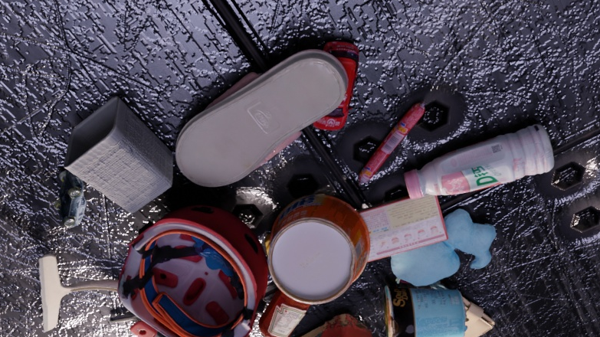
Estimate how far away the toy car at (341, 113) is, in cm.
89.6
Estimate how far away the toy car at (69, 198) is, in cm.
98.2
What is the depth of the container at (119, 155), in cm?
91.8
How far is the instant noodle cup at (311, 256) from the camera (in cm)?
99.0
